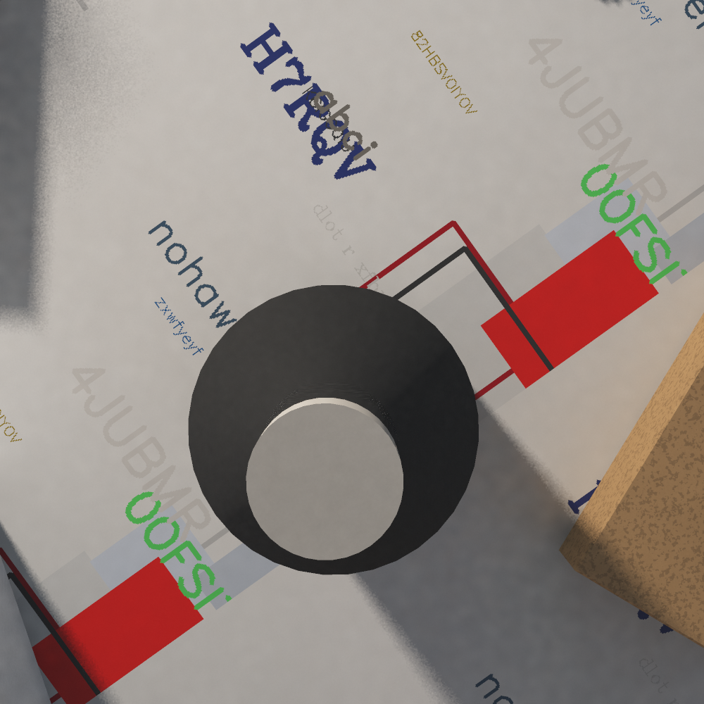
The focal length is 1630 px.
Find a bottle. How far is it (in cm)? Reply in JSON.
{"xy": [332, 436], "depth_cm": 30.9}
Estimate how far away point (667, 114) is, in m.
0.606
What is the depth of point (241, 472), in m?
0.389
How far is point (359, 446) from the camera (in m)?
0.309
